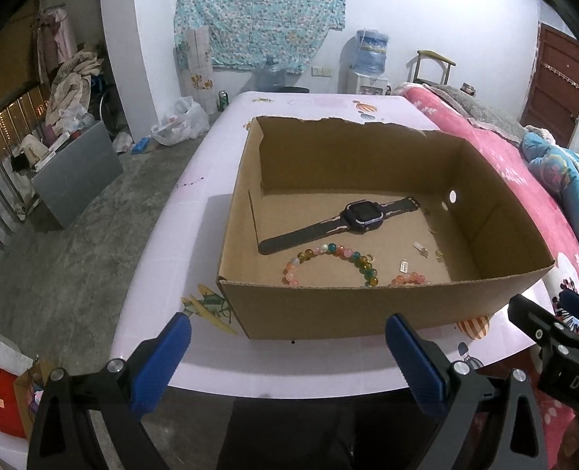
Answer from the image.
Question: Is the point at 244,150 more than 400mm from where the picture was taken?
(1) No (2) Yes
Answer: 1

Question: depth check: the point at 352,182 vs the point at 406,104, which is farther
(1) the point at 352,182 (2) the point at 406,104
Answer: 2

Question: I'm trying to figure out if the point at 326,360 or the point at 102,198 is closer to the camera. Which?
(1) the point at 326,360 (2) the point at 102,198
Answer: 1

Question: What's the range from the camera to the point at 373,155?
(1) 291mm (2) 157mm
Answer: 1

Question: How far is the point at 352,182 from the point at 102,198?
(1) 345mm (2) 700mm (3) 170mm (4) 1419mm
Answer: 4

Question: How far is the point at 406,104 to the point at 483,178?
(1) 352mm (2) 154mm (3) 531mm (4) 233mm
Answer: 3

